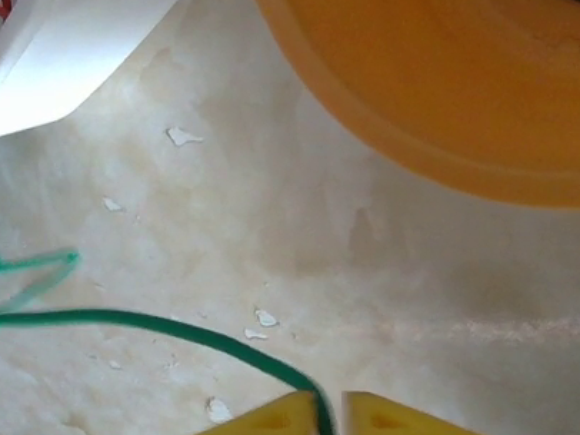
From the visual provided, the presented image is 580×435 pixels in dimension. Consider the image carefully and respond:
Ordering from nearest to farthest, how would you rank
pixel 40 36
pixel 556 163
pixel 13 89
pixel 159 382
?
pixel 556 163, pixel 40 36, pixel 13 89, pixel 159 382

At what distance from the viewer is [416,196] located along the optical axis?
15.8 cm

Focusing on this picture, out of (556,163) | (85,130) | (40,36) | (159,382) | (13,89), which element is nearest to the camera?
(556,163)

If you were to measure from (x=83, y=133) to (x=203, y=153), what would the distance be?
63mm

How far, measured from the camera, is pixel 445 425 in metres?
0.076

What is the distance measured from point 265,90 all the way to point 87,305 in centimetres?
14.6

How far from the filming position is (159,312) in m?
0.238

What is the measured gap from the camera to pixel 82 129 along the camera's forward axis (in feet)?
0.758

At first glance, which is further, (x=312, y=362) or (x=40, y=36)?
(x=312, y=362)

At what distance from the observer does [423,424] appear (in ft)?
0.252

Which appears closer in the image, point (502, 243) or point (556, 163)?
point (556, 163)

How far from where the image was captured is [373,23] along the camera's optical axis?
0.355 feet

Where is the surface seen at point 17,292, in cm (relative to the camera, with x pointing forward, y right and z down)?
(29.6, -13.8, 3.8)

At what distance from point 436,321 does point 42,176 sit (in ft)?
0.604

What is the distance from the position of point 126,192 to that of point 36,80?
0.072m

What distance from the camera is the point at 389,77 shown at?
0.101 meters

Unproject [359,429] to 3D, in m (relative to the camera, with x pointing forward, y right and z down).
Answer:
(0.076, 0.009, 0.029)

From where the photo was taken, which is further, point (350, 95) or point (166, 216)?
point (166, 216)

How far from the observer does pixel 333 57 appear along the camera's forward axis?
9.3 centimetres

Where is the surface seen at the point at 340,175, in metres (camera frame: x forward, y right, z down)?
(0.170, 0.016, -0.013)

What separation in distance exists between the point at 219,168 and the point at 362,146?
2.22 inches

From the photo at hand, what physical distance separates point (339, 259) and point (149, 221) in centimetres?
8.5

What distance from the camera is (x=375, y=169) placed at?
163 millimetres
